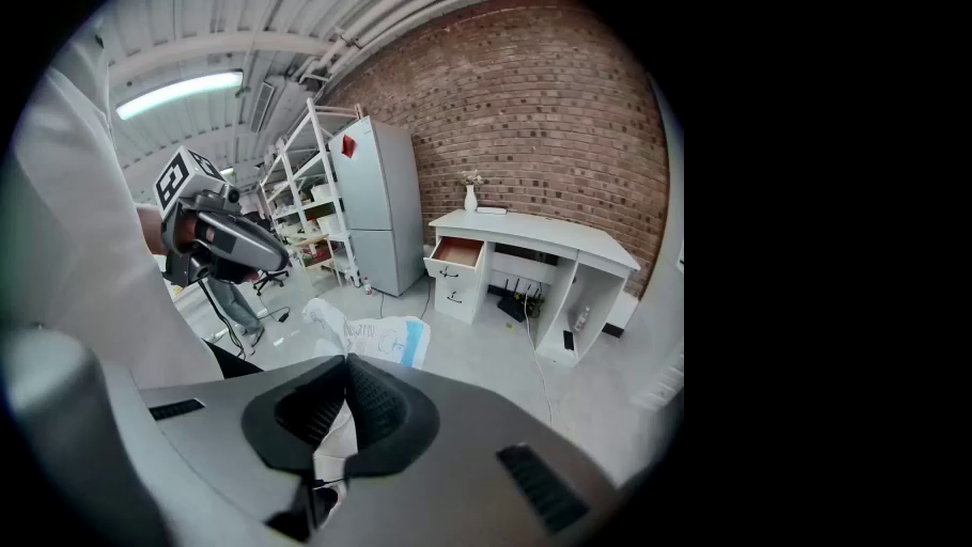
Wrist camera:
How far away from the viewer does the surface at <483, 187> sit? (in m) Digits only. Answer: 1.03
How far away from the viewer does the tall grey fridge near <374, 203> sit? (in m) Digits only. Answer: 1.30
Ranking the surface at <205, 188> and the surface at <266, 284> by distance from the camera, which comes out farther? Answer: surface at <266, 284>
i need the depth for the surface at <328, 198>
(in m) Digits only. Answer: 1.66
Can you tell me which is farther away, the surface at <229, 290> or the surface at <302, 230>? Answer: surface at <302, 230>
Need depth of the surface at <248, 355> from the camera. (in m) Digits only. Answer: 1.39
